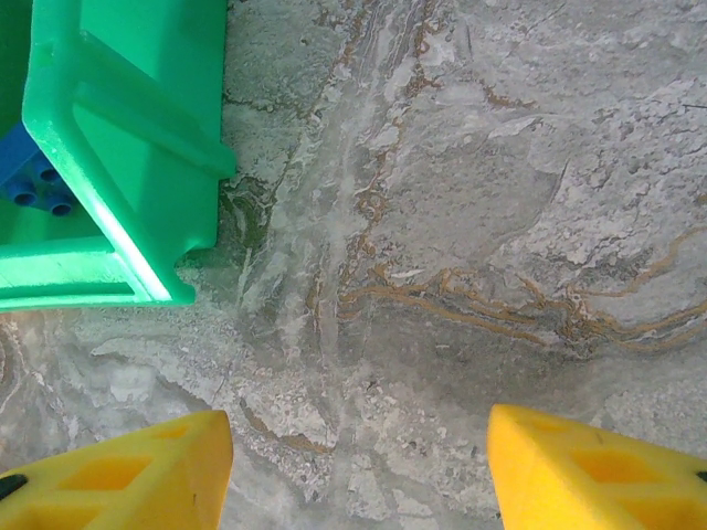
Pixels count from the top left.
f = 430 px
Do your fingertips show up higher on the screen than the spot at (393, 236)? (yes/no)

no

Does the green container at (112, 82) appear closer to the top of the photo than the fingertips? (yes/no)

yes

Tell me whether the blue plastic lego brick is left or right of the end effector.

left

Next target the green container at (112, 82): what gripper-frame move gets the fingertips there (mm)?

left: 66 millimetres, up: 67 millimetres, forward: 55 millimetres

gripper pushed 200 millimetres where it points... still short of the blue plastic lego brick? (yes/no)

no

